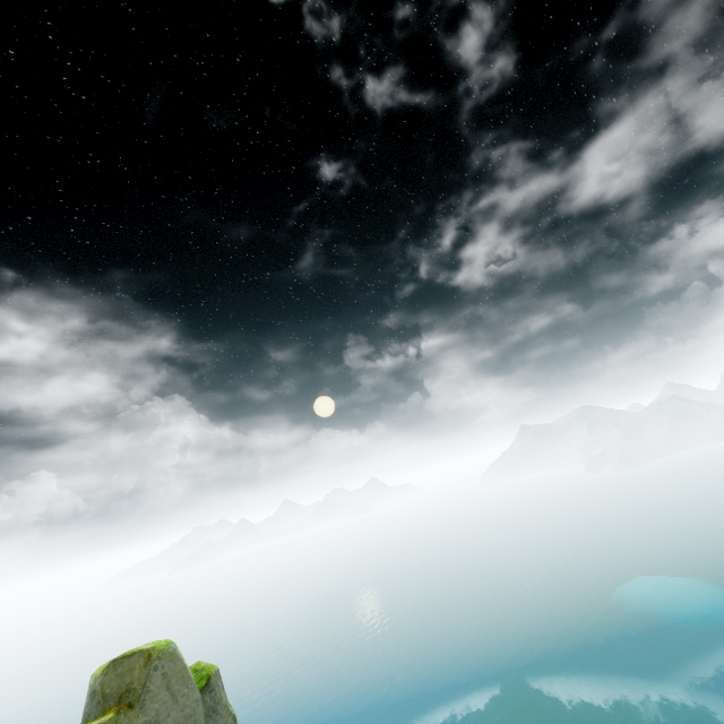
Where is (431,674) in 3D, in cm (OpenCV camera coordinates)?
(1480, 6653, 7700)

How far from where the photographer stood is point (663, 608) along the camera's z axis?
71.2 m

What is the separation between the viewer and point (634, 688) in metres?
60.6

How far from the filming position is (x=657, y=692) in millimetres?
58438

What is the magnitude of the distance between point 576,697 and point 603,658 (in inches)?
492

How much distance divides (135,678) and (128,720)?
37.1 inches

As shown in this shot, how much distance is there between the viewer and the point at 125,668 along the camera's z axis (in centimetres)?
998

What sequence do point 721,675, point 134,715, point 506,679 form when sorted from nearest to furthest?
point 134,715 < point 721,675 < point 506,679

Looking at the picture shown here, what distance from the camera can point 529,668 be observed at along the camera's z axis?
3022 inches

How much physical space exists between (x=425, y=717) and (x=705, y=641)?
50.4 meters

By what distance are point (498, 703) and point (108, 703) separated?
3191 inches

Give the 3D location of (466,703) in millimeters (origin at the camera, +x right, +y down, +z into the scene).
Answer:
(18988, 61890, 65688)

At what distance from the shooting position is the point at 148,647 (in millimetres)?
10492

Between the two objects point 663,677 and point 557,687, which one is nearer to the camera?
point 663,677

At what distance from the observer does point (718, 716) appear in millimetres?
51688

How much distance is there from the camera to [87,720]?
9.49m

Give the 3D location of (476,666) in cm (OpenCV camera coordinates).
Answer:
(2528, 6711, 7969)

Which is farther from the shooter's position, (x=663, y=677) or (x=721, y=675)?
(x=663, y=677)

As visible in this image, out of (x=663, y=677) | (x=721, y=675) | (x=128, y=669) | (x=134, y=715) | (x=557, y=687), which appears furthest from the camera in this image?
(x=557, y=687)

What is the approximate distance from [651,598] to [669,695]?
2041 cm

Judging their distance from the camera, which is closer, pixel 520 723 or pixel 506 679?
pixel 520 723

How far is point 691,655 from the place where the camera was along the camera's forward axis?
61562 millimetres

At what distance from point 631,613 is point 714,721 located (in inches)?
1018
